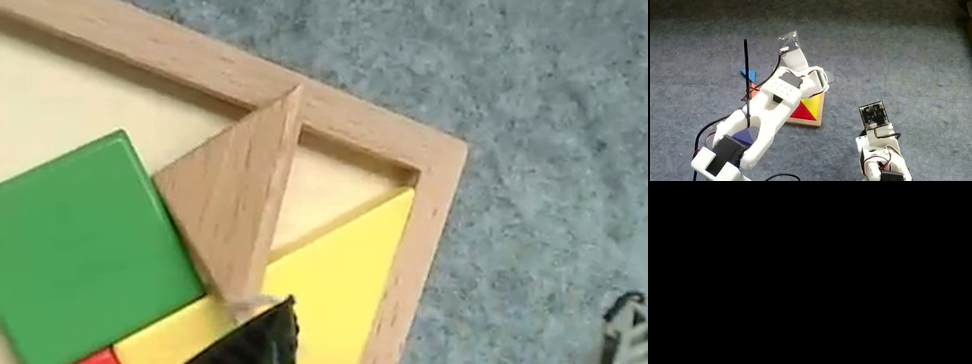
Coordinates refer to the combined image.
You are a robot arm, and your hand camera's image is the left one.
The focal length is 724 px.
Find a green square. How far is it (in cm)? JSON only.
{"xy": [73, 252], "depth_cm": 13.1}
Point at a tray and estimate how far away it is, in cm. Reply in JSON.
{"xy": [66, 12], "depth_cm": 13.1}
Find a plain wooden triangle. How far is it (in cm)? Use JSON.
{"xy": [233, 193], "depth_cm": 13.1}
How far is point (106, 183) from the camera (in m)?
0.13
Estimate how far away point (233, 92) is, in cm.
14.1
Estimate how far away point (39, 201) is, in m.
0.13
